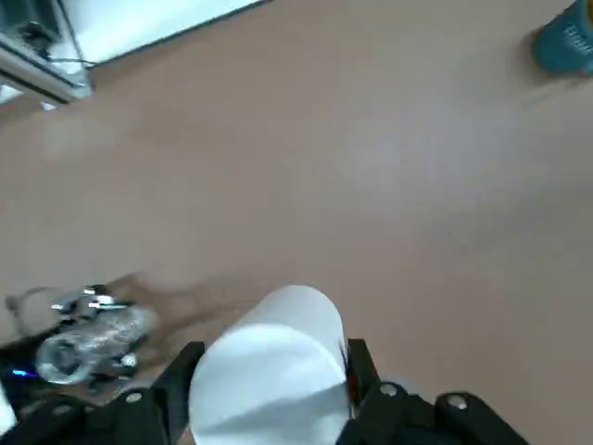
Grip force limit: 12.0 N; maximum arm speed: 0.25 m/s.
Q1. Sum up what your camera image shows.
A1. A black gripper with a white cylindrical object between its fingers is above a mostly bare beige-brown surface, with a teal cup-like object and some metallic equipment near the edges.

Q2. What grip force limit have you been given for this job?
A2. 12.0 N

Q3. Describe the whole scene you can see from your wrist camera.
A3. A plain beige-brown surface fills most of the view, with a smooth white cylindrical object between black gripper fingers at the bottom. A shiny, clear or metallic device with a small blue light is at the lower left, and a teal cup-like object is partly visible in the top right corner. A metal frame piece and a bright white area are in the top left.

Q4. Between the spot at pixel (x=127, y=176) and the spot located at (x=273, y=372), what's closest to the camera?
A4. the spot located at (x=273, y=372)

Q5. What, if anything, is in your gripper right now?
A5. A white, rounded cylindrical object, possibly a cup, is between the black gripper fingers.

